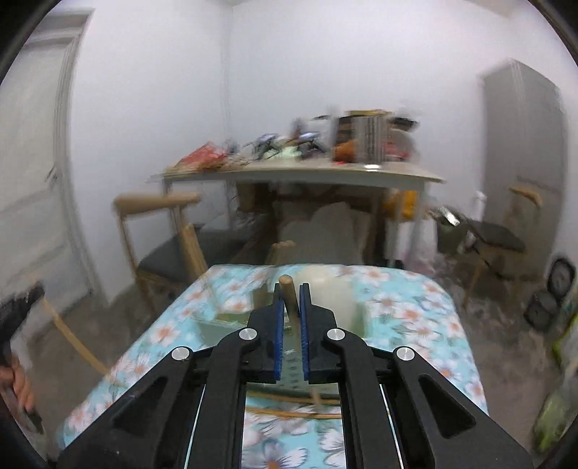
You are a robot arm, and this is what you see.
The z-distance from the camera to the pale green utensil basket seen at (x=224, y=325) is 7.9 in.
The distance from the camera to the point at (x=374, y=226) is 52.9 in.
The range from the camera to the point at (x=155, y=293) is 47.4 in.
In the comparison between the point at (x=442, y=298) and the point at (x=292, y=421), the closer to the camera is the point at (x=292, y=421).
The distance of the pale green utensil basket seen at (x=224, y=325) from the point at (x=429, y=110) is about 82.2 in.
